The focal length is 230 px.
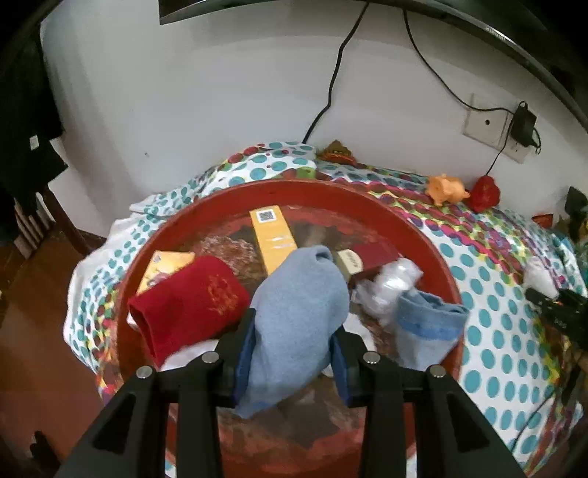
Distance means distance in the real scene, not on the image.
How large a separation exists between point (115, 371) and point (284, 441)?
0.472ft

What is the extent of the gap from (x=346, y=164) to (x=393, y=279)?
0.271 m

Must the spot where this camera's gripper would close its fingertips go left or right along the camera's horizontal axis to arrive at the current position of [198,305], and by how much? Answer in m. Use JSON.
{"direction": "left", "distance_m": 0.067}

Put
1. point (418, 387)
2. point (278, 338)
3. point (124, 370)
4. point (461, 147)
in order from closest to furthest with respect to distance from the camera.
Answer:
point (418, 387)
point (278, 338)
point (124, 370)
point (461, 147)

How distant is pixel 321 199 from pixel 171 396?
26.8 centimetres

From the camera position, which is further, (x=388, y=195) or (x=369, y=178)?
(x=369, y=178)

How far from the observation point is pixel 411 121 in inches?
11.79

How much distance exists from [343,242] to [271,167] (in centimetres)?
16.7

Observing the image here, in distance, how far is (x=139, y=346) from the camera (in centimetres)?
16.4

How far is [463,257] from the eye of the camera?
0.241 metres

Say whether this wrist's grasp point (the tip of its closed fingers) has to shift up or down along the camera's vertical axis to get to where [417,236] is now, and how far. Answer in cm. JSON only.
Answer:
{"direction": "up", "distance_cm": 5.3}

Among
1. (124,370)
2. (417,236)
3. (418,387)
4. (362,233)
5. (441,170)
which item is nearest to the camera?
(418,387)

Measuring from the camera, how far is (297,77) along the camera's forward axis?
298 millimetres

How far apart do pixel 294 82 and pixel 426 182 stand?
299 mm

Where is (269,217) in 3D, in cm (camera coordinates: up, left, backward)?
(3.5, 2.0, -21.2)

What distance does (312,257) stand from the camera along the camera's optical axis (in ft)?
0.352

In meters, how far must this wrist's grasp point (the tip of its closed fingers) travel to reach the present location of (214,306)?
0.067

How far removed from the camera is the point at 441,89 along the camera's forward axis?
233 millimetres

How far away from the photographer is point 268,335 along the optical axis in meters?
0.096

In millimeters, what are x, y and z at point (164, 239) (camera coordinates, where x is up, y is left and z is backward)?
(16, 142, -226)

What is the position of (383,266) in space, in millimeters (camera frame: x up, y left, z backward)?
(-12, -88, -201)

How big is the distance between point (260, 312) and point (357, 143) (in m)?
0.376

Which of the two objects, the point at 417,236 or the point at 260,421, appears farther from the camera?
the point at 417,236

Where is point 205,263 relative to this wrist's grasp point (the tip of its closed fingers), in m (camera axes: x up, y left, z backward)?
(0.026, 0.072, -0.052)

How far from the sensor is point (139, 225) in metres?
0.508

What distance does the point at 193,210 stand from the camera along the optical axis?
24.9cm

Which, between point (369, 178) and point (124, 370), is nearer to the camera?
point (124, 370)
